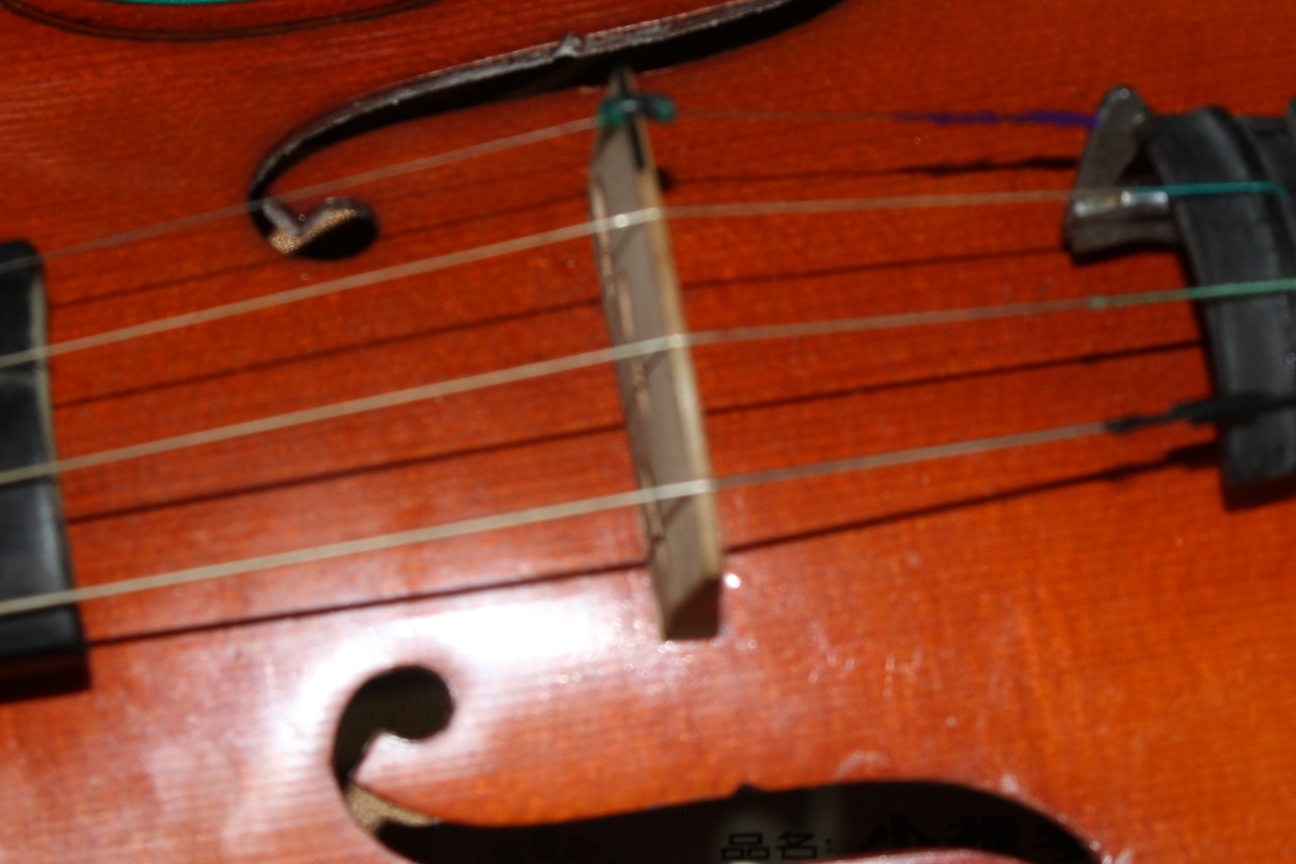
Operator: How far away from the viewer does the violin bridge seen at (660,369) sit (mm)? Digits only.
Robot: 143
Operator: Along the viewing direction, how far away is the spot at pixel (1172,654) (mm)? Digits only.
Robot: 154
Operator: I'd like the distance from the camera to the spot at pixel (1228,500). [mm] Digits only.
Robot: 156
